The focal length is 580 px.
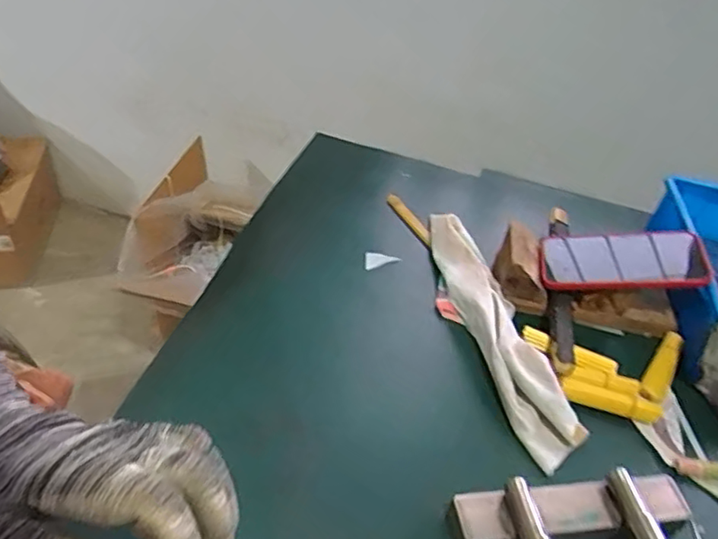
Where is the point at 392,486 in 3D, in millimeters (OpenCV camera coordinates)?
(29, 187, 504)

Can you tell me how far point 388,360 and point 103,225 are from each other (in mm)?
1288

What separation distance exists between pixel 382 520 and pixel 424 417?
106 millimetres

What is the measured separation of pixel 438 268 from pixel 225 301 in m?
0.244

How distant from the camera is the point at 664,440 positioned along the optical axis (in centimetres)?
55.3

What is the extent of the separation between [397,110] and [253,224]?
0.870m

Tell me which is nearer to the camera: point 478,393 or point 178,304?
point 478,393

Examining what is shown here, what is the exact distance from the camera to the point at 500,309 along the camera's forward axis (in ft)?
1.975

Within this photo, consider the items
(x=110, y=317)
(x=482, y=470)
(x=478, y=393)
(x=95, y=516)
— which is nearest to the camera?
(x=95, y=516)

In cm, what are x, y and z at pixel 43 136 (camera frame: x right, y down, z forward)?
(-82.2, -34.6, 152.3)

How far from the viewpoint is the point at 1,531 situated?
23.6 centimetres

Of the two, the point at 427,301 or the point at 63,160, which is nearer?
the point at 427,301

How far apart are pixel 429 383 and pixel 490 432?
0.075 m

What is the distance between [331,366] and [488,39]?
934 mm

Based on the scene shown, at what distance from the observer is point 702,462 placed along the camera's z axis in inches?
21.02

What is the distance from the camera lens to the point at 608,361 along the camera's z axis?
0.604 meters

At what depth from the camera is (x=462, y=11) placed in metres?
1.220

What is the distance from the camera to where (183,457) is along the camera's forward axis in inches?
10.47

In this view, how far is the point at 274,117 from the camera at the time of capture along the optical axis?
144.1cm

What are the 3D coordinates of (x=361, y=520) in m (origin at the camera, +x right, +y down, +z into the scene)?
(0.002, 0.207, 0.483)

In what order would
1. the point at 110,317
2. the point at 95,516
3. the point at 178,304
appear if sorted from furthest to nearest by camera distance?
1. the point at 110,317
2. the point at 178,304
3. the point at 95,516

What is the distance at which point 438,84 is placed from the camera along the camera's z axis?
1.401 metres

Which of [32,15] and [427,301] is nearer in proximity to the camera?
[427,301]
